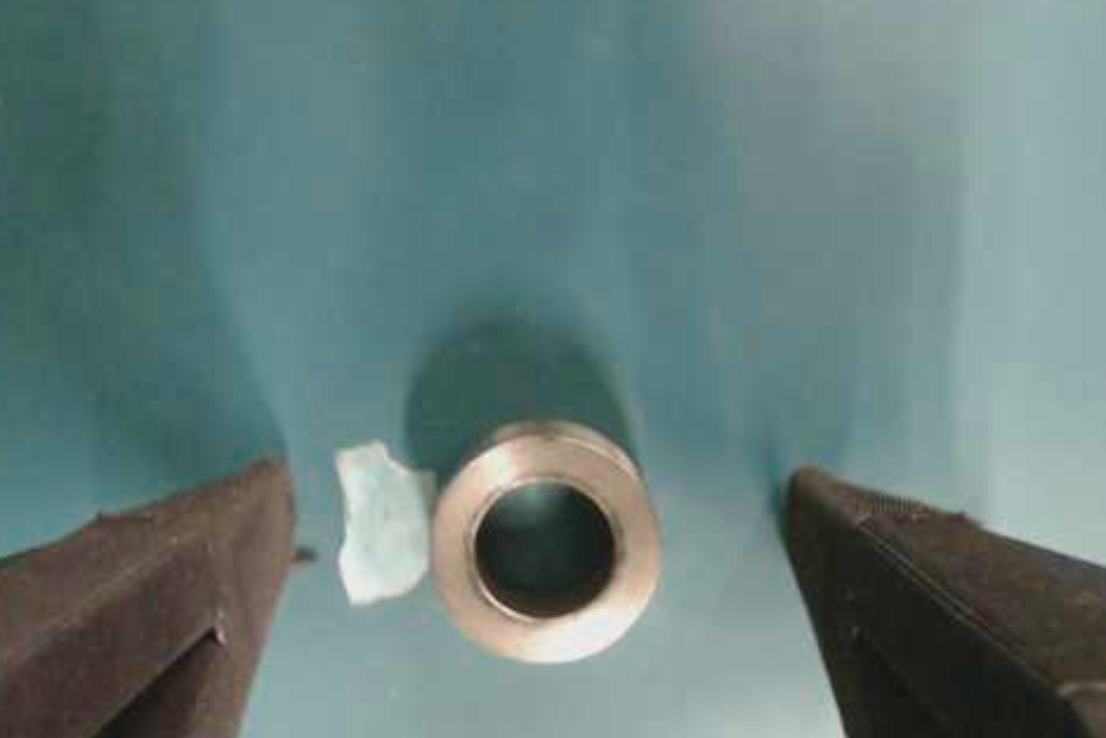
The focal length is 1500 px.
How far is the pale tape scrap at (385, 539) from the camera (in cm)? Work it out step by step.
Actual span ≈ 1.8 cm
Opposite edges: (383, 441), (387, 599)
Span in the image = √((387 − 383)² + (599 − 441)²) = 158 px
Distance from the camera = focal length × actual span / span in the image = 1500 × 1.8 / 158 = 17.1 cm
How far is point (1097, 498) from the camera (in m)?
0.171
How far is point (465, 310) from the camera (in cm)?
16.6
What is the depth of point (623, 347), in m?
0.167
